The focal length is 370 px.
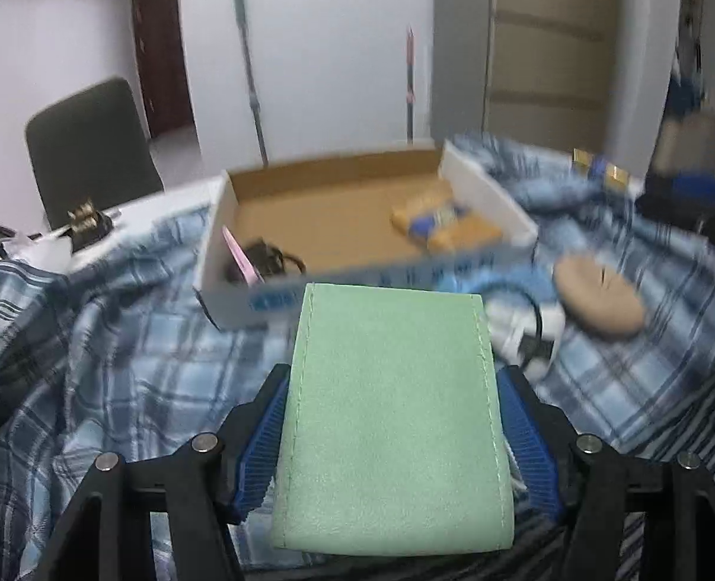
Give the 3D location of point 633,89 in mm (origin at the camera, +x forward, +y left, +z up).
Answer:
(973, -1079, 802)

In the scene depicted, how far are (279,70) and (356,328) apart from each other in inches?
53.24

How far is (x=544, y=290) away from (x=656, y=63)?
1.56 metres

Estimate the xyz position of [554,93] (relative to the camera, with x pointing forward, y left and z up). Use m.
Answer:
(0.897, -0.602, 0.617)

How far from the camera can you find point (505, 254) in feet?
0.79

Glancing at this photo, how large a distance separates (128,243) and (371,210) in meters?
0.24

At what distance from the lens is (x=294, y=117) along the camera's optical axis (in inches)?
50.71

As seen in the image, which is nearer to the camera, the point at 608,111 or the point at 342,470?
the point at 342,470

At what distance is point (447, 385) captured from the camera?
112 mm

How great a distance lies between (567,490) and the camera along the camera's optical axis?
0.06 m

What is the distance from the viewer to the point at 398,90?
129.1 centimetres

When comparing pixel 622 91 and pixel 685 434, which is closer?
pixel 685 434

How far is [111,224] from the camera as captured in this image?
15.41 inches

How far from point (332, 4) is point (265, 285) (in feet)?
4.28

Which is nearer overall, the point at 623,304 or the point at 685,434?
the point at 685,434

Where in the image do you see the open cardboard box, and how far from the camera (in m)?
(361, 217), 0.336 m

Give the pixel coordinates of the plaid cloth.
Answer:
(101, 350)

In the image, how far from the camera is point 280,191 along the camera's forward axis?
368 mm

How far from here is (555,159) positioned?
0.46 metres

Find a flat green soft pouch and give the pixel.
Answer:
(394, 409)
